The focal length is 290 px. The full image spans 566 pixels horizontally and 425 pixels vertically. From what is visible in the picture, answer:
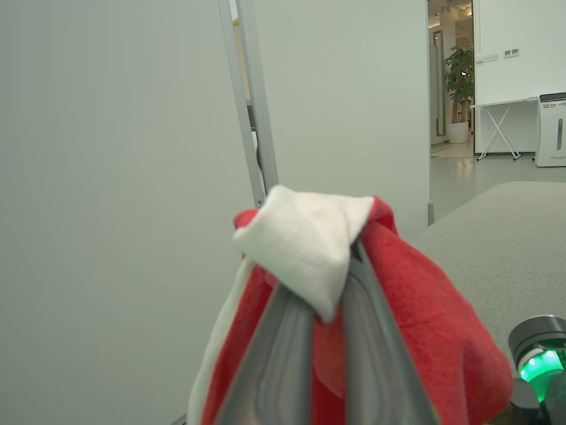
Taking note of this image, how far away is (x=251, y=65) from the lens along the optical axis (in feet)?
2.27

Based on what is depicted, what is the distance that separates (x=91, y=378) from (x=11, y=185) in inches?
14.40

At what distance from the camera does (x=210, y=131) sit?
0.65m

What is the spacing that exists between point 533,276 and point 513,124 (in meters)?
3.61

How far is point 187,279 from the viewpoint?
662 millimetres

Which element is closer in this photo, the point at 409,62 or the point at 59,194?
the point at 59,194

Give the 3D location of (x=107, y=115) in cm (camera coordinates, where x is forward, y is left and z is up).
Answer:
(53.3, 30.6, 17.0)

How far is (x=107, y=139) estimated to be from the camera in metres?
0.54

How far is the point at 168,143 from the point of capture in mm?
604

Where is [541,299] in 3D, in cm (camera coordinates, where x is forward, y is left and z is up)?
(40.5, -40.7, -13.9)

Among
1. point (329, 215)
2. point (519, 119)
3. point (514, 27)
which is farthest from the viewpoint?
point (519, 119)

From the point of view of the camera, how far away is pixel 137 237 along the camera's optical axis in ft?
1.93

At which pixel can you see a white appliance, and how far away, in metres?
[558, 132], 2.439 metres

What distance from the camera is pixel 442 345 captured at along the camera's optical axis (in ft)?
0.27

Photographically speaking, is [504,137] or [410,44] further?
[504,137]

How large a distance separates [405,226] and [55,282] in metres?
1.19

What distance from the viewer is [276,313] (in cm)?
6.6

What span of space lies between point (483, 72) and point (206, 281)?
3881 mm
